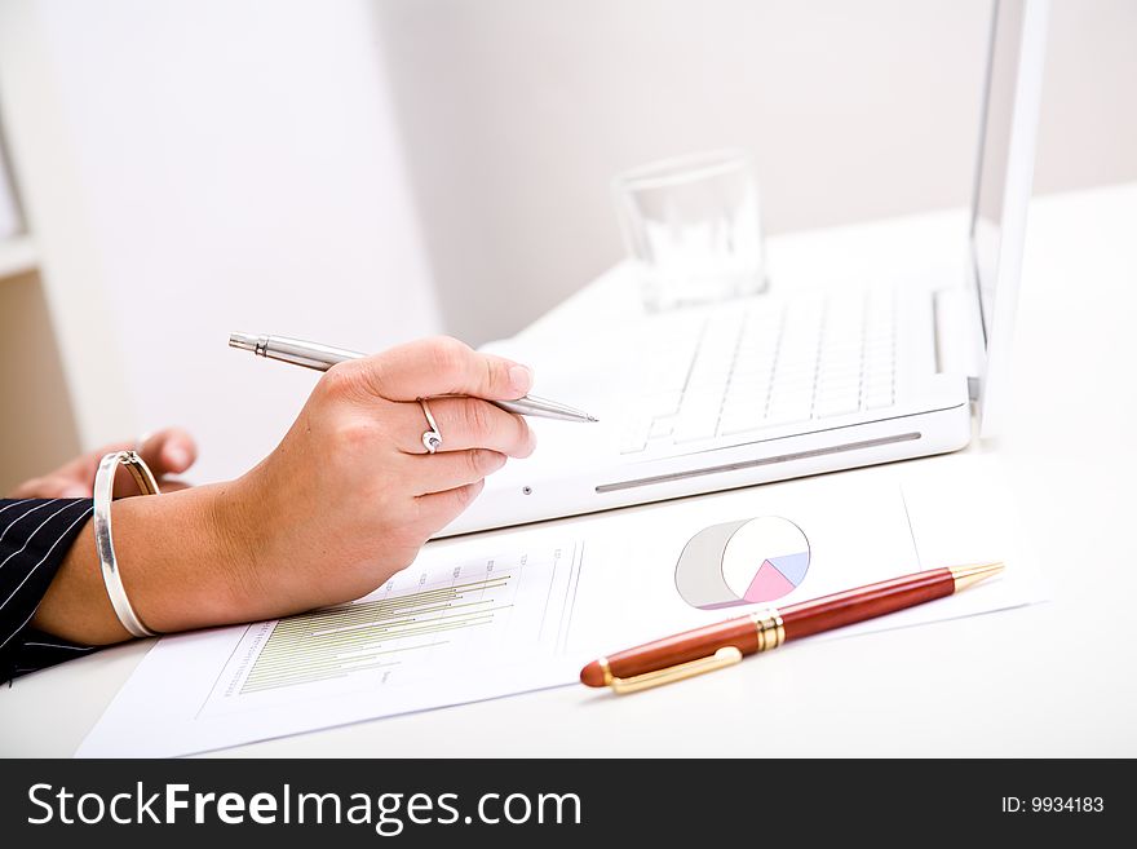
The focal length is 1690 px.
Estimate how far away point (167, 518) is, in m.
0.562
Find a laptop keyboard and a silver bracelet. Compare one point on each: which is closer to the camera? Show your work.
Laptop keyboard: pixel (765, 368), depth ≈ 66.7 cm
Silver bracelet: pixel (106, 533), depth ≈ 55.5 cm
Depths: 55.5 < 66.7
Closer: silver bracelet
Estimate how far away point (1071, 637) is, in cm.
46.2
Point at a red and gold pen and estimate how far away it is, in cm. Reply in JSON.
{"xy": [770, 629], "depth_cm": 47.5}
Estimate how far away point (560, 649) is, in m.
0.498
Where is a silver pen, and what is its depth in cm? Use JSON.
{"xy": [343, 354], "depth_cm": 56.2}
